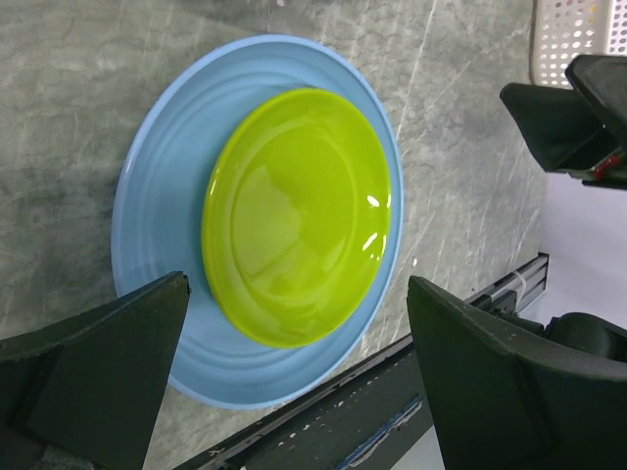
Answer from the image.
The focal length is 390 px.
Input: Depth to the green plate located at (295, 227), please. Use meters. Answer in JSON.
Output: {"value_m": 0.234}
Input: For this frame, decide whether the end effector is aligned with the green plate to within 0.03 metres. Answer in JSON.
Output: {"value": false}
